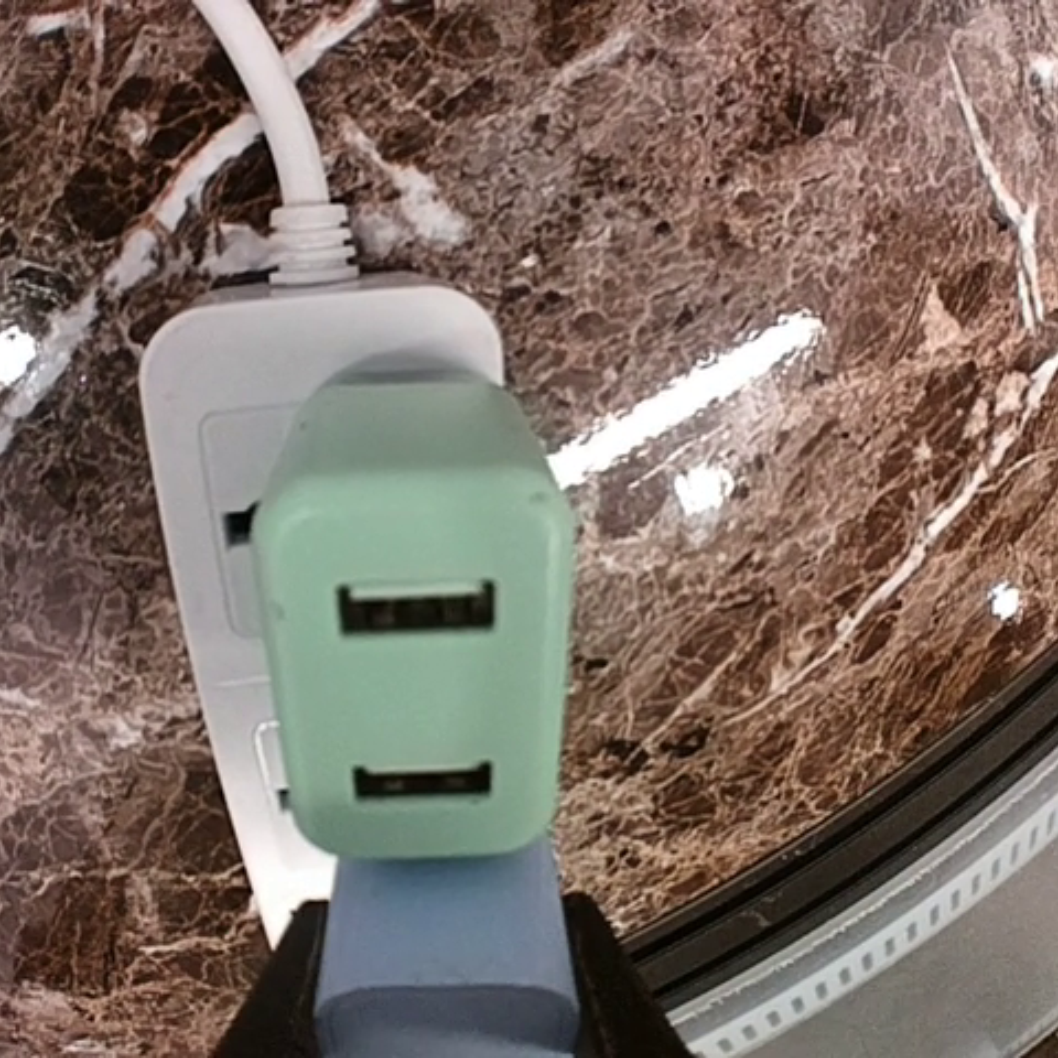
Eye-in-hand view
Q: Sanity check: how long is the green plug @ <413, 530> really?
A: 4.8 cm
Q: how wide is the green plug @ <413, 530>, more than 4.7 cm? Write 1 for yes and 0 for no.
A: 0
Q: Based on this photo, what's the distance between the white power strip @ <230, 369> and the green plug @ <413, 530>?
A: 4.9 cm
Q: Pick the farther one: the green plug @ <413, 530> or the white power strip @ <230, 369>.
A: the white power strip
